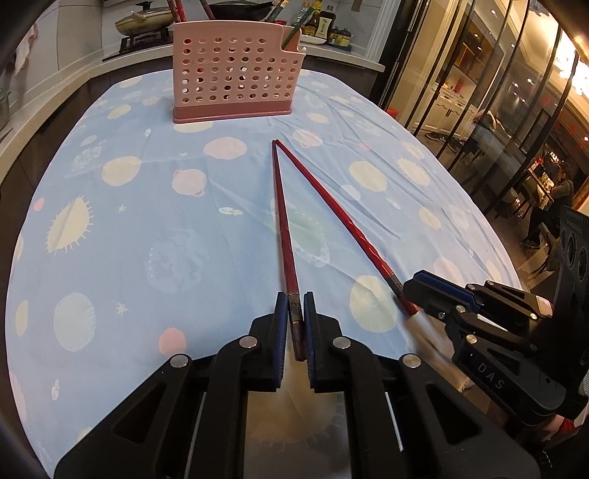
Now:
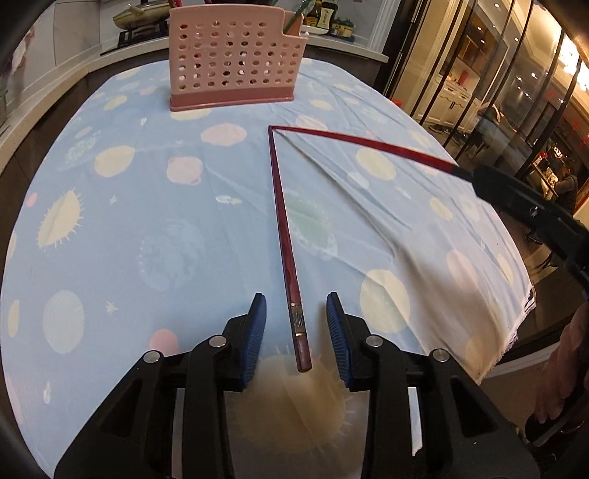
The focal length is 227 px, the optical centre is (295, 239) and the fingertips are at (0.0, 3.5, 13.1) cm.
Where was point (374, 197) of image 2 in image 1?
[365, 208]
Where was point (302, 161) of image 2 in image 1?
[298, 174]
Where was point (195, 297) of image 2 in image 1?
[201, 300]
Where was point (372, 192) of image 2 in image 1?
[364, 203]
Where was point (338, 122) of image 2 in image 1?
[333, 135]
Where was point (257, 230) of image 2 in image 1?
[257, 239]
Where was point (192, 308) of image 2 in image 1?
[198, 309]
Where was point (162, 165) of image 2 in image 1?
[168, 177]
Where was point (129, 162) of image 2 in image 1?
[135, 172]
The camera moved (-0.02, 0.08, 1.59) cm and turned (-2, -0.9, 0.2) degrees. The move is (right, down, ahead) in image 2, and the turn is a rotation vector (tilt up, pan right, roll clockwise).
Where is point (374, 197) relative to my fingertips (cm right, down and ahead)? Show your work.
Same point in image 1: (365, 208)
Lens distortion: small
Corrected for the turn = (365, 208) rotated by (2, 0.9, -0.2) degrees = (369, 199)
Parallax in x = 369 − 374 = -5 px, too small to triangulate
Depth ≈ 20.1 cm
Right of the camera ≈ 7.4 cm
Down from the camera ≈ -3.9 cm
Offset = (right, down, depth) − fingertips = (7.4, -3.9, 20.1) − (0.0, 3.5, 13.1) = (7.4, -7.4, 7.0) cm
Between the fingers? no
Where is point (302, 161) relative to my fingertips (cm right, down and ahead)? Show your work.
Same point in image 1: (298, 174)
Lens distortion: small
Corrected for the turn = (298, 174) rotated by (2, 0.9, -0.2) degrees = (301, 165)
Parallax in y = 165 − 161 = 4 px, too small to triangulate
Depth ≈ 20.9 cm
Right of the camera ≈ 0.7 cm
Down from the camera ≈ -7.5 cm
Offset = (right, down, depth) − fingertips = (0.7, -7.5, 20.9) − (0.0, 3.5, 13.1) = (0.7, -11.0, 7.8) cm
Between the fingers? no
